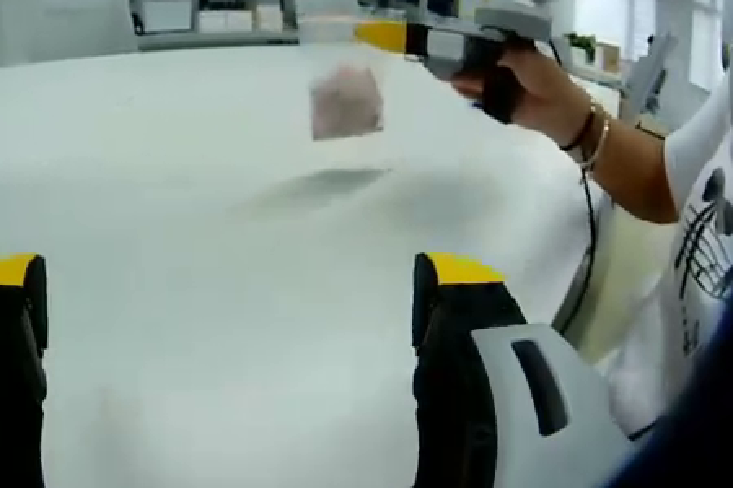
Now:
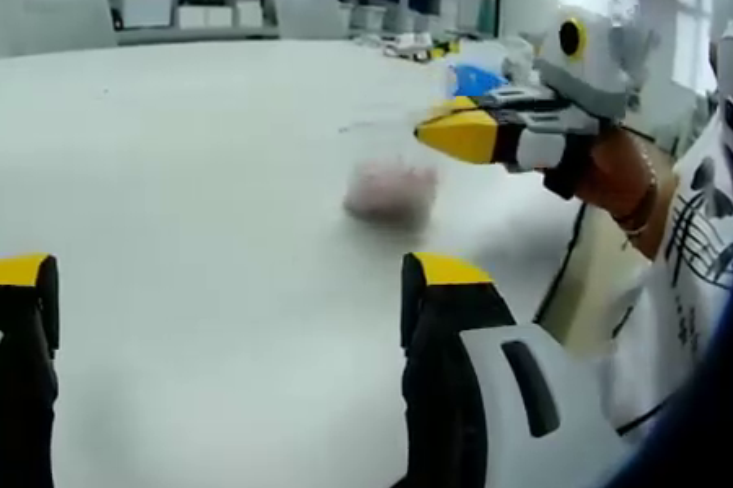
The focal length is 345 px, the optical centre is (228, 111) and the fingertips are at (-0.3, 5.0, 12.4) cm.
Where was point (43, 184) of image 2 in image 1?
[60, 193]
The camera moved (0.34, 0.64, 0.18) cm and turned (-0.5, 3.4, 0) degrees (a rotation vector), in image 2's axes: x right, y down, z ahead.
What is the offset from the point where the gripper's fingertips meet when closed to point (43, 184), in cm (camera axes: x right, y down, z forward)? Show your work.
In image 1: (60, 193)
Lens distortion: too large to triangulate
Depth by eye ≈ 28.0 cm
Right of the camera ≈ -17.1 cm
Down from the camera ≈ 6.7 cm
From the fingertips = (right, down, depth) - fingertips = (-17.1, 6.7, 28.0) - (-0.3, 5.0, 12.4) = (-16.8, 1.7, 15.6) cm
Between the fingers? no
